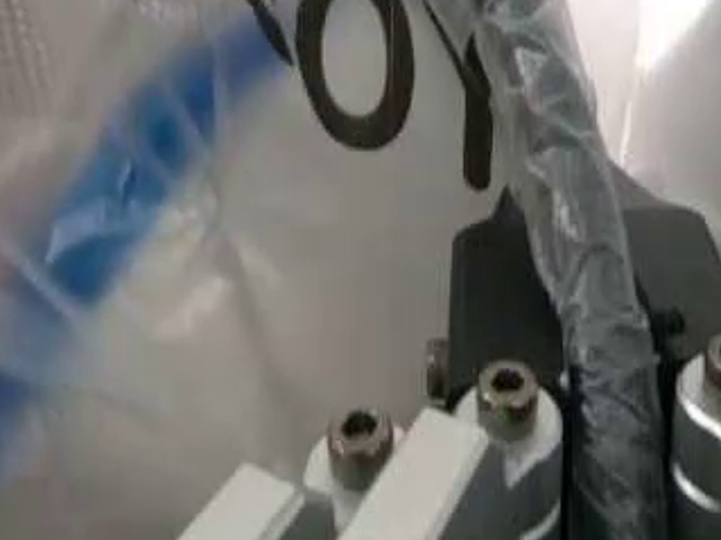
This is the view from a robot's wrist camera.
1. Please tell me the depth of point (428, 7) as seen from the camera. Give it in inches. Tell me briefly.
Point (428, 7) appears at a camera distance of 5.3 in.
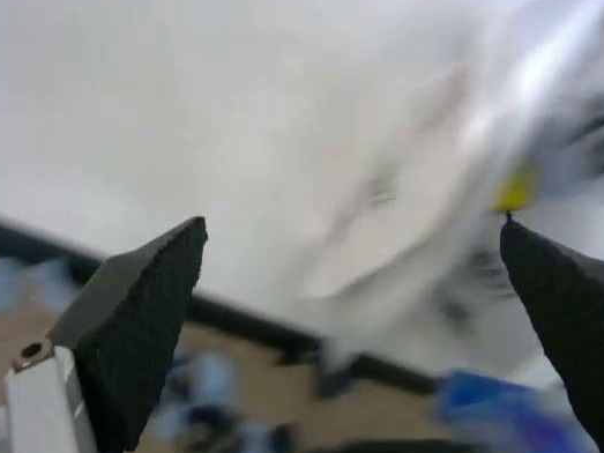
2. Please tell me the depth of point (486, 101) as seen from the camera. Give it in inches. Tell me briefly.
Point (486, 101) appears at a camera distance of 9.7 in.
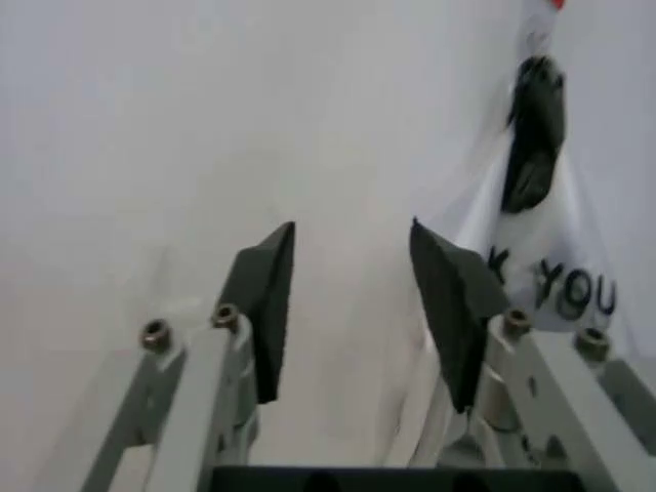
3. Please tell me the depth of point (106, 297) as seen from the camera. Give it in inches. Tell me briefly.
Point (106, 297) appears at a camera distance of 12.1 in.
